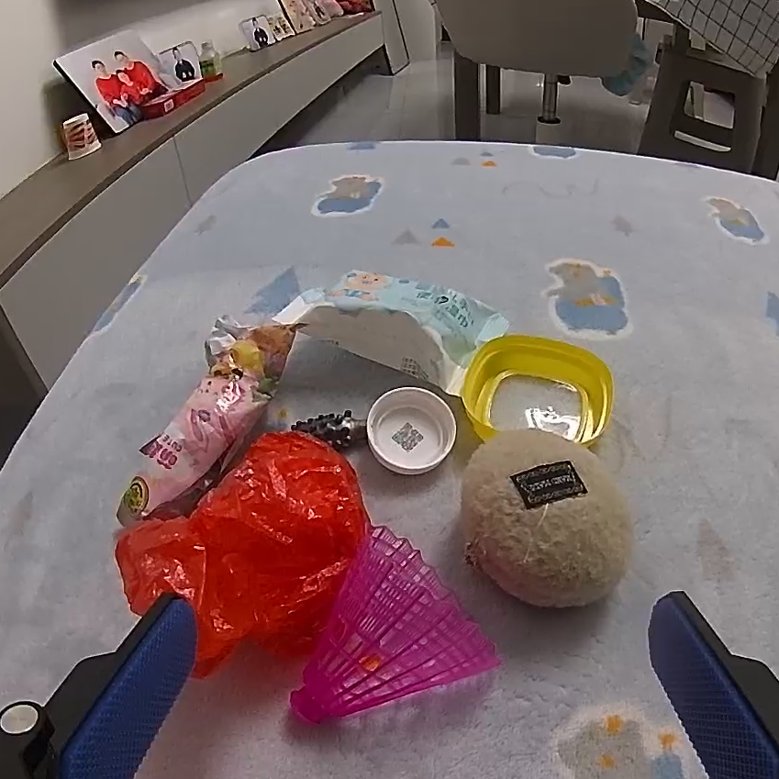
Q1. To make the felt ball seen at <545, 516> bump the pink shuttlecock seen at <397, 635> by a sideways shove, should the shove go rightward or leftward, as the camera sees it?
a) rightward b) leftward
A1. b

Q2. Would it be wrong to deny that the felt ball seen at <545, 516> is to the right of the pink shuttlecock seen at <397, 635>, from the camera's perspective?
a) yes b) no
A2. a

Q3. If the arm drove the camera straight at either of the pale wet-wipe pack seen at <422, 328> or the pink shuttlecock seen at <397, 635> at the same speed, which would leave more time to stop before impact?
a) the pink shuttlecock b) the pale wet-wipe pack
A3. b

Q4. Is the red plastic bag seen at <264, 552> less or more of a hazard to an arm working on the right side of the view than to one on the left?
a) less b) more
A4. a

